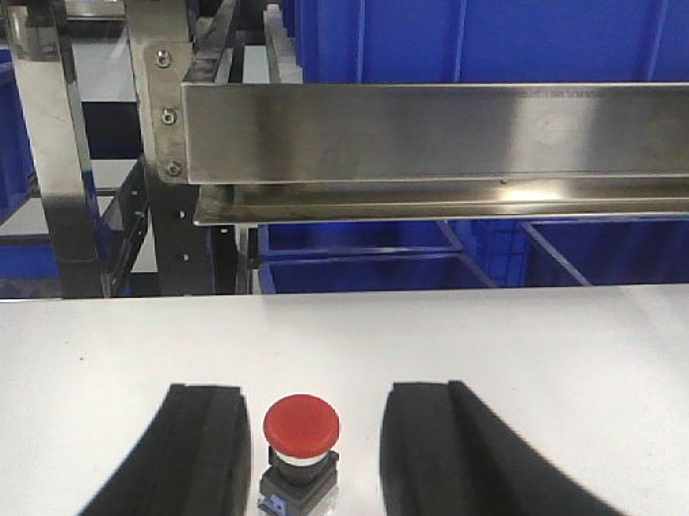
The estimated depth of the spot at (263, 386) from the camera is 45 cm.
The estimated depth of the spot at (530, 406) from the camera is 46 cm.
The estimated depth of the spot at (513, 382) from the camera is 48 cm.
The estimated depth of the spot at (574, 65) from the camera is 47 cm.
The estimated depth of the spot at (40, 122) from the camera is 54 cm.
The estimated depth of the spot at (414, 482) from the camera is 9 cm.
